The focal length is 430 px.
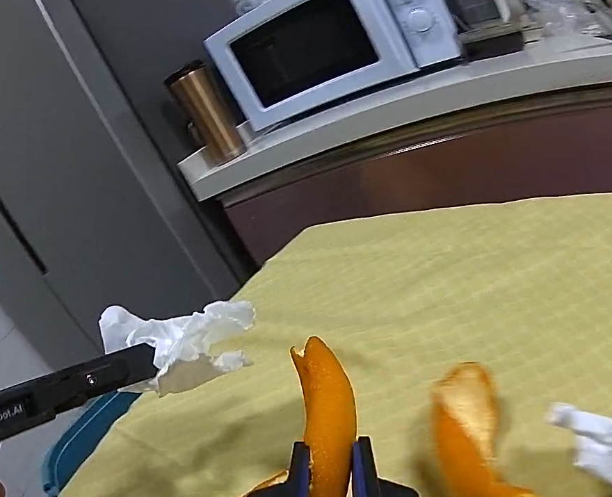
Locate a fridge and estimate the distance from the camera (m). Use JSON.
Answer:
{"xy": [46, 99], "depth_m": 0.649}

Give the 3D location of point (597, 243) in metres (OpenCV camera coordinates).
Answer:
(0.194, -0.014, 0.240)

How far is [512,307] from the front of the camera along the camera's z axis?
0.761 feet

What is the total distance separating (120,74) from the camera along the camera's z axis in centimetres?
68.9

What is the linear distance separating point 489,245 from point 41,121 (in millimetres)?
787

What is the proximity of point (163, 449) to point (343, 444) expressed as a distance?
0.203 meters

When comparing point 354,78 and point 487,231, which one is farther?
point 354,78

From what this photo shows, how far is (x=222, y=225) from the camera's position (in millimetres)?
832

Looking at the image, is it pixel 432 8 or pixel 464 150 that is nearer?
pixel 464 150

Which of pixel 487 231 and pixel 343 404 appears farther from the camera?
pixel 487 231

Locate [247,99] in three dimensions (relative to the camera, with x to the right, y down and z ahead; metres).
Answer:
(-0.122, -0.319, 0.859)

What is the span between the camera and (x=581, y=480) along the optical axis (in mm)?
124

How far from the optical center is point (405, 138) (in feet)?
1.950

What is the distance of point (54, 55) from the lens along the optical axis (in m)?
0.595

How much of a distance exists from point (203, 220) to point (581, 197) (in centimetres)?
64.8

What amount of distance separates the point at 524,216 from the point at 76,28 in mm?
761

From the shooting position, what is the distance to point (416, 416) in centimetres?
19.6

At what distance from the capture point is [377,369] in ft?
0.782
